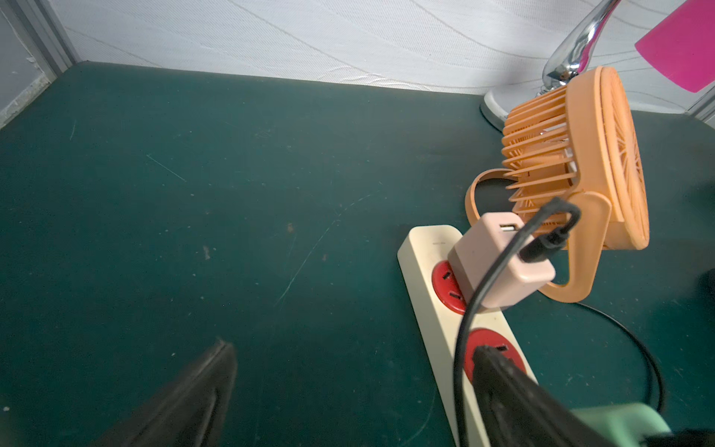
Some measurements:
<question>So how far away from us is the spot at [410, 293] in this picture? Tell me briefly.</question>
<answer>18.3 centimeters from the camera.</answer>
<question>Between the spot at [438, 344] and the spot at [71, 389], how far is it? Tell me briefly.</question>
<answer>Roughly 19.4 centimeters.</answer>
<question>Give me the depth of the spot at [176, 211]. Tell me briefly.</question>
<answer>Looks like 19.6 centimeters.</answer>
<question>Let me know the depth of the spot at [91, 209]. Tell me briefly.</question>
<answer>Estimated at 18.5 centimeters.</answer>
<question>From the camera, how far is the spot at [168, 176]? Tell me briefly.</question>
<answer>Maybe 21.6 centimeters.</answer>
<question>How far from the camera would you say the spot at [74, 245] is? Tell me briefly.</question>
<answer>Around 16.7 centimeters.</answer>
